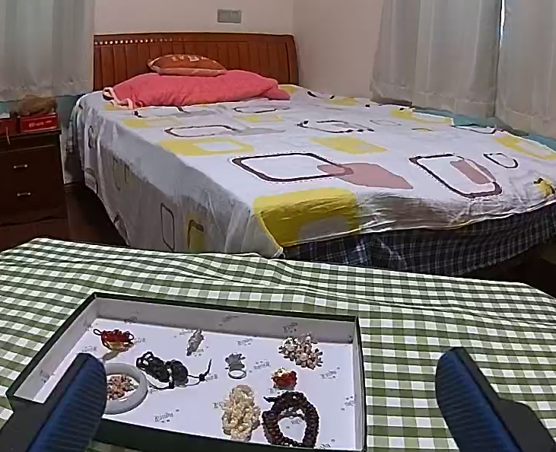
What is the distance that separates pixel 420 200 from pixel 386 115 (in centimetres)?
114.7

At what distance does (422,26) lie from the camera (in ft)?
6.50

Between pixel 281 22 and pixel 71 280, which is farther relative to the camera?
pixel 281 22

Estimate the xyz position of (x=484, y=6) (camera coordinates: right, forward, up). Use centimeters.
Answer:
(88.3, 169.5, 93.9)

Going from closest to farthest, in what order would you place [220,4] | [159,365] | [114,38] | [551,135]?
[159,365] → [551,135] → [114,38] → [220,4]

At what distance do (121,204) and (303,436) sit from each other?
4.420 feet

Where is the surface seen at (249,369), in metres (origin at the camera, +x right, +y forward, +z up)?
(-0.030, 0.487, -0.155)

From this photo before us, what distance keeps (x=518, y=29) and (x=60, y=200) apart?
2329 millimetres

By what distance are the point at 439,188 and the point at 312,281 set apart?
1.742 ft

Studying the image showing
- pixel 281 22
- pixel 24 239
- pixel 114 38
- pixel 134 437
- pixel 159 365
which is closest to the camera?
pixel 134 437

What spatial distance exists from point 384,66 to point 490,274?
1440 mm

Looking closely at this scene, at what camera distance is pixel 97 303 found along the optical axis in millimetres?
559

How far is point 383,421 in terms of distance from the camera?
16.27 inches

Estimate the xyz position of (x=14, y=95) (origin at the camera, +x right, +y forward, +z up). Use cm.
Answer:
(-144.4, 220.7, 72.8)

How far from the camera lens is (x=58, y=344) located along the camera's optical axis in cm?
46.6

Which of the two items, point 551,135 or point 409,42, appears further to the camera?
point 409,42

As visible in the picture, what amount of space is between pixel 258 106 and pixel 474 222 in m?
1.33

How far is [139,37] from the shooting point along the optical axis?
8.277ft

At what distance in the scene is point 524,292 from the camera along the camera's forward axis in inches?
27.32

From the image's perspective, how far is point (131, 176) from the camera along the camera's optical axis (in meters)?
1.41

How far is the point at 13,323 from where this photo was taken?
0.54m

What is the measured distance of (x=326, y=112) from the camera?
2.06m

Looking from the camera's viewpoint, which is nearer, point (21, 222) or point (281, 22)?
point (21, 222)
